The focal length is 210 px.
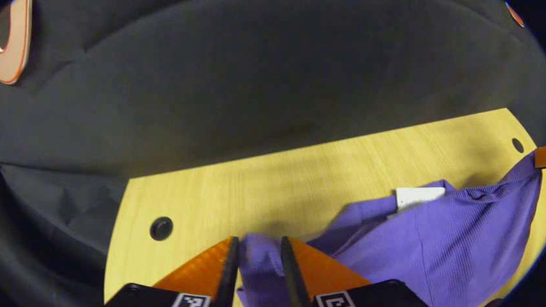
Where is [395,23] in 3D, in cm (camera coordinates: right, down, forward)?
(14.7, -17.1, 16.6)

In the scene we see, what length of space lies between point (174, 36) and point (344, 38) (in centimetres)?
18.1

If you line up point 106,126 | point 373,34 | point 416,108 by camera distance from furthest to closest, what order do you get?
point 416,108
point 106,126
point 373,34

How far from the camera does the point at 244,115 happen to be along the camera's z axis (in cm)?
27.9

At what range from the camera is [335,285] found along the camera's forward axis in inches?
2.99

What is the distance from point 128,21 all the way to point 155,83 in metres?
0.098

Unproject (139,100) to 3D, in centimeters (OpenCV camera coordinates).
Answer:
(-17.1, -8.0, 22.2)

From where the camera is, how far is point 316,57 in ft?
0.694

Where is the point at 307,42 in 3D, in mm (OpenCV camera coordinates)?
(40, -135, 194)

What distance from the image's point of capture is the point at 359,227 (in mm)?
252

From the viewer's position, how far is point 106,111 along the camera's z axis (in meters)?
0.222

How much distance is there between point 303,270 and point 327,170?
26.2 cm

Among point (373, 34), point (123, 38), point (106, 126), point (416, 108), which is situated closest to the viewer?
point (123, 38)

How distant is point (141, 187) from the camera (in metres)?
0.407

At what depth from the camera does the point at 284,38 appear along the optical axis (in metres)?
0.186

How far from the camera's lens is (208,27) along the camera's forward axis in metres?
0.159

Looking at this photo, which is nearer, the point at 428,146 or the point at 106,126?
the point at 106,126

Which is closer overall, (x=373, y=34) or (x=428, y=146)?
(x=373, y=34)

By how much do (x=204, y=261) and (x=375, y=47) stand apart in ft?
0.950

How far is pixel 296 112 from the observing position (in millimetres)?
287

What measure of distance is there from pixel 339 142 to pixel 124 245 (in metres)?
0.497

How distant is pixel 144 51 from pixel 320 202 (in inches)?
12.87

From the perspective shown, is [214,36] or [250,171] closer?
[214,36]
